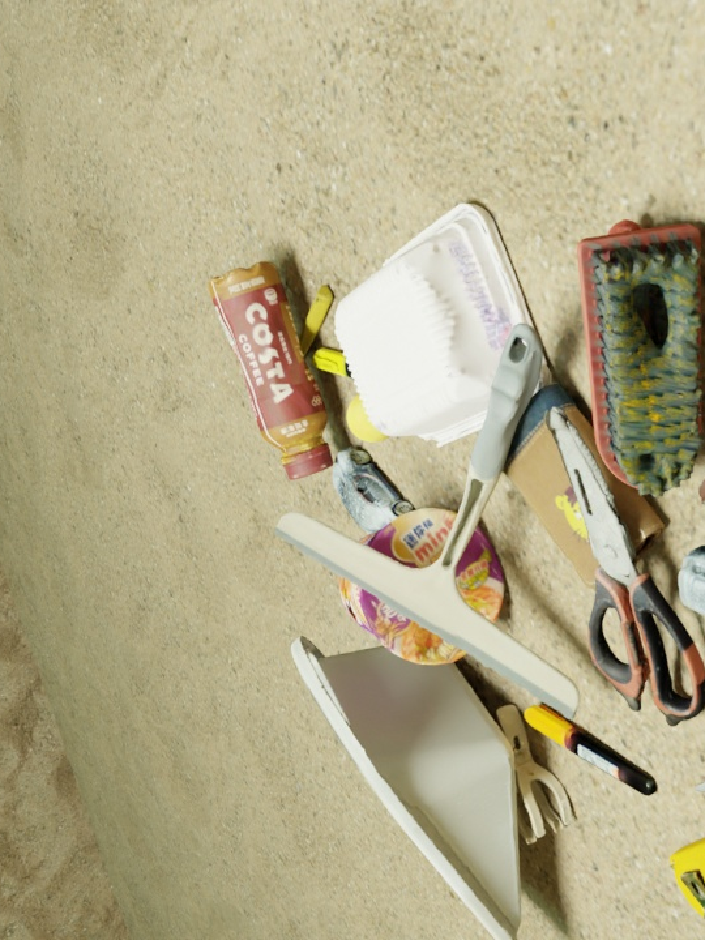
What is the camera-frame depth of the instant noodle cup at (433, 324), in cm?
80.7
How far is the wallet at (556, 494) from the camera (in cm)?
74.8
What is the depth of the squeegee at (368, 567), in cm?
75.9
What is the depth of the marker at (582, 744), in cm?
84.8
